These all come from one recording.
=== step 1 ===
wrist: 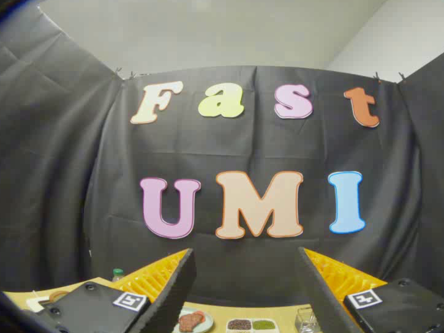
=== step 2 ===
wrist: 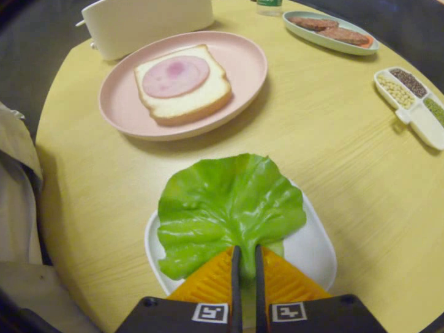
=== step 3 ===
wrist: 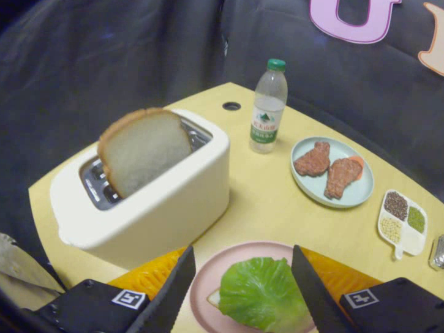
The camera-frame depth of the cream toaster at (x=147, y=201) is 165 mm.
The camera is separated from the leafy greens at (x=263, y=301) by 145 mm.
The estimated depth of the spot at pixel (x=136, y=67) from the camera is 556 mm.
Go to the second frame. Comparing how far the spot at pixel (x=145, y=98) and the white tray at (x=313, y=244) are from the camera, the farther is the spot at pixel (x=145, y=98).
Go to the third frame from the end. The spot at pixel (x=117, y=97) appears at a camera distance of 1063 mm.
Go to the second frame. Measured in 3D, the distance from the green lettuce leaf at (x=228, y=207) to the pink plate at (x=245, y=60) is 202 mm.
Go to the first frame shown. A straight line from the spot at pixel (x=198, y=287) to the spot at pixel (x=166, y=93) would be 1095 mm long.
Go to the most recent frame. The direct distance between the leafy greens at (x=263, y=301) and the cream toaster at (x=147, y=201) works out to 151 mm.
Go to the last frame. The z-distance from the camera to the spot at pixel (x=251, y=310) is 141 mm.
